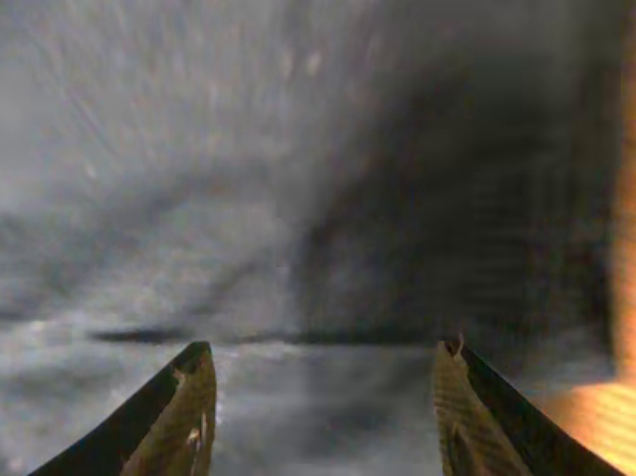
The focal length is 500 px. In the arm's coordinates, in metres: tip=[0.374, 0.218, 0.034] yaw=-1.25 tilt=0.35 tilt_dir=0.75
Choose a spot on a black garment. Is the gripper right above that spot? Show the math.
Black garment: pixel (238, 135)
Going straight down, the gripper lands at: (344, 308)
Gap right in the image ≈ -0.029 m
Gap up in the image ≈ 0.047 m
Image right, in the arm's axes = (cos(yaw), sin(yaw)) = (cos(-1.25), sin(-1.25)) = (0.315, -0.949)
Image up, in the arm's axes = (-sin(yaw), cos(yaw)) = (0.949, 0.315)
Move = gap right · image right + gap up · image up = -0.029 · (0.315, -0.949) + 0.047 · (0.949, 0.315) = (0.035, 0.042) m
Goal = tip + move = (0.374, 0.218) + (0.035, 0.042) = (0.409, 0.260) m
Distance to move = √(0.035² + 0.042²) = 0.055 m
Lined up (within 0.02 m)? 0.055 ≥ 0.02, so no
